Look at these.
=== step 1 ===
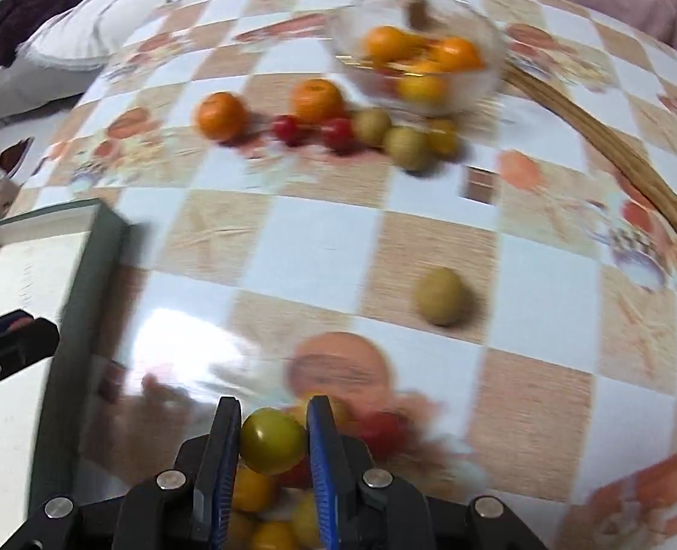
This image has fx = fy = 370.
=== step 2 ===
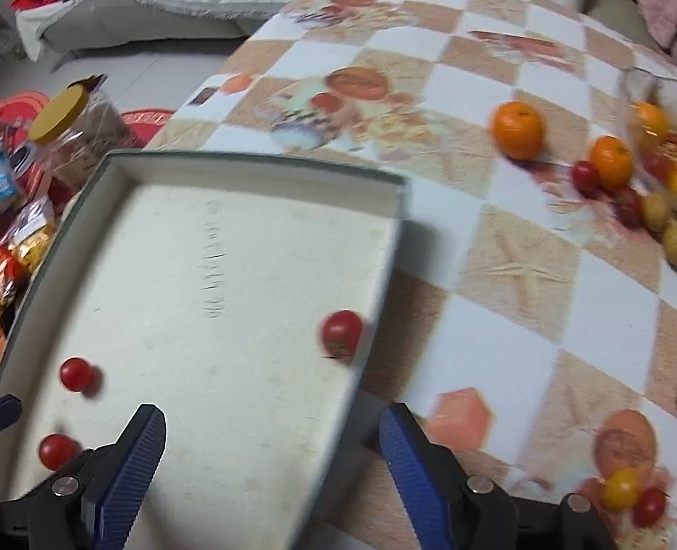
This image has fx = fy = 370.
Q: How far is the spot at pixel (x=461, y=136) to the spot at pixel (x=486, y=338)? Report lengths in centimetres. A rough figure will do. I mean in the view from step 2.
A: ~14 centimetres
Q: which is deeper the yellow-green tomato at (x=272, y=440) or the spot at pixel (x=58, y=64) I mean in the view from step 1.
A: the spot at pixel (x=58, y=64)
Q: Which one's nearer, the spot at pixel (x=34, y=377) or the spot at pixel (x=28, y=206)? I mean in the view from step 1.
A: the spot at pixel (x=34, y=377)
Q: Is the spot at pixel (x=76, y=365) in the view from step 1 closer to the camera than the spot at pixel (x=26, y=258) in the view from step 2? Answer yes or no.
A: yes
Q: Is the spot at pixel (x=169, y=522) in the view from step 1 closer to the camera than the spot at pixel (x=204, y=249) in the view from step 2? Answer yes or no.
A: yes
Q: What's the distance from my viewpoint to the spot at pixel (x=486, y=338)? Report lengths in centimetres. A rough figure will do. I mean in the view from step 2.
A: ~18 centimetres
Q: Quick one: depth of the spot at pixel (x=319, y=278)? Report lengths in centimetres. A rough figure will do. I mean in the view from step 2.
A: ~20 centimetres
